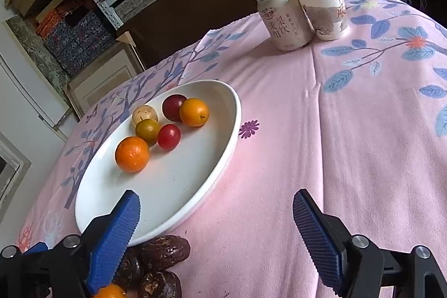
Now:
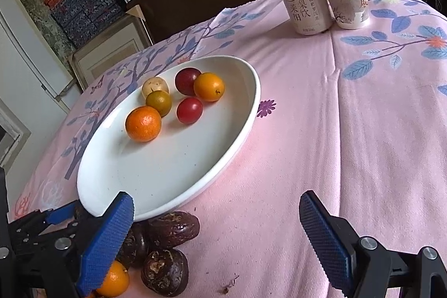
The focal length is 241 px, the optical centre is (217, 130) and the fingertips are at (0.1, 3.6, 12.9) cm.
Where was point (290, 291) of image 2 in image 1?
out of view
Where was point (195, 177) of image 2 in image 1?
[183, 200]
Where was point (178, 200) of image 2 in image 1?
[168, 224]
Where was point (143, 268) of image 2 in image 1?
[138, 290]
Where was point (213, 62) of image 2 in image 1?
[197, 87]
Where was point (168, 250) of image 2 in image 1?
[161, 272]
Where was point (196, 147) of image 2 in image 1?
[183, 172]
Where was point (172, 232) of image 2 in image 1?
[162, 255]
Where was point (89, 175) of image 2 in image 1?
[85, 204]
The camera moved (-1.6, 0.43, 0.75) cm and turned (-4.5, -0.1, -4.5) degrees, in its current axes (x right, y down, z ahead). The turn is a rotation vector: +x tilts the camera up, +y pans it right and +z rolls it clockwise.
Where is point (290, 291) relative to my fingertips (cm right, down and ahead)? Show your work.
In image 1: out of view, so can't triangulate
Estimated depth ≈ 12.6 cm
Right of the camera ≈ 4.7 cm
Down from the camera ≈ 10.4 cm
From the fingertips = (right, down, depth) − fingertips = (4.7, 10.4, 12.6) − (0.1, 3.6, 12.9) = (4.6, 6.8, -0.3) cm
Between the fingers? no
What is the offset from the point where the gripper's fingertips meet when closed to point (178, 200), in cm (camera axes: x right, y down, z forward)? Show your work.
In image 1: (168, 224)
Lens distortion: too large to triangulate
Estimated depth ≈ 17.6 cm
Right of the camera ≈ -3.0 cm
Down from the camera ≈ 5.3 cm
From the fingertips = (right, down, depth) − fingertips = (-3.0, 5.3, 17.6) − (0.1, 3.6, 12.9) = (-3.1, 1.7, 4.7) cm
Between the fingers? no
